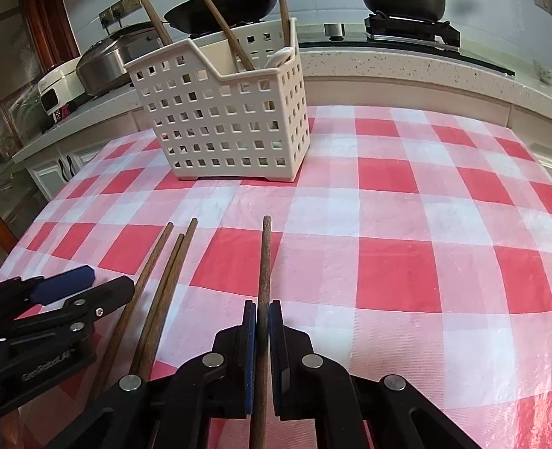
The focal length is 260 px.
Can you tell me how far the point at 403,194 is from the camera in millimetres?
210

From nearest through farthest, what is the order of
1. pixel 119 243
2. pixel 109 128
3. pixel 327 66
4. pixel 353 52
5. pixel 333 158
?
pixel 119 243
pixel 333 158
pixel 353 52
pixel 327 66
pixel 109 128

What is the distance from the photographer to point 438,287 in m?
0.142

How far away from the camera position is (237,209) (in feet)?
0.741

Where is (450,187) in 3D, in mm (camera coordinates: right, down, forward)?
(165, -38, 209)

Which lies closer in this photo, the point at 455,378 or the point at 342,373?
the point at 342,373

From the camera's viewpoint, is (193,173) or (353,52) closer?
(193,173)

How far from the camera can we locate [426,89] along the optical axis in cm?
31.4

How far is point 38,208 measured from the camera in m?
0.957

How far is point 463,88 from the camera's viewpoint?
0.279 meters

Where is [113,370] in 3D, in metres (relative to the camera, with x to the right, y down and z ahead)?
(-0.107, 0.095, 0.130)

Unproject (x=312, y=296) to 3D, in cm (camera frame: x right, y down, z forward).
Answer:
(2.3, 4.4, 15.5)

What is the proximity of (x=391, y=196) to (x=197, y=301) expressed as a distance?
6.92 inches

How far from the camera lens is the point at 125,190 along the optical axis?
0.303 meters

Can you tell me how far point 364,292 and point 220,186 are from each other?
174mm

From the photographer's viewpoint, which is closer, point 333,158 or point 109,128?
point 333,158

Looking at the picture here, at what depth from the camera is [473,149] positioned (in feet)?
0.835

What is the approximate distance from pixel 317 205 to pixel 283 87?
100 mm

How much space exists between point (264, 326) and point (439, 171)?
229mm

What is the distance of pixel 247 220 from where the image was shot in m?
0.214

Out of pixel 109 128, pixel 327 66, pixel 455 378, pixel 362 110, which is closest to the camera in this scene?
pixel 455 378

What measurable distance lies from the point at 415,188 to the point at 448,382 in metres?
0.166

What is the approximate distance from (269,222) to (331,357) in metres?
0.111
